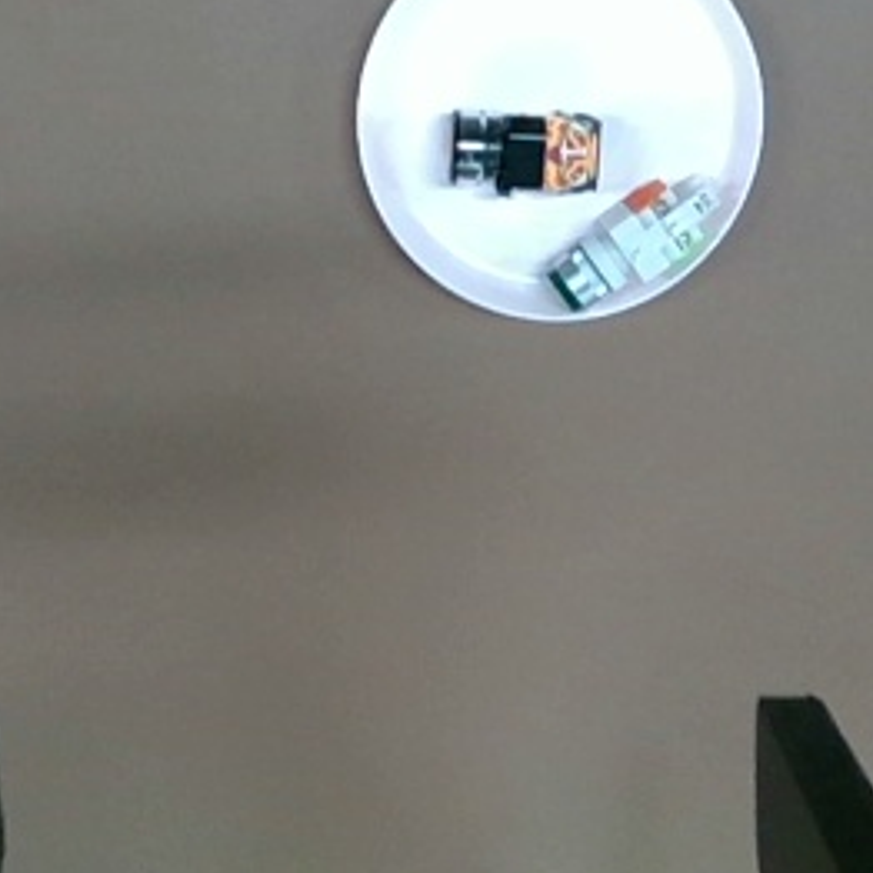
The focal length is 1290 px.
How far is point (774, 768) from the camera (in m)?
0.141
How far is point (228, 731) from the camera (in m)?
0.646
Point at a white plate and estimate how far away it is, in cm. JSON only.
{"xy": [554, 8], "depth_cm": 58.9}
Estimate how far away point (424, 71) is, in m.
0.592
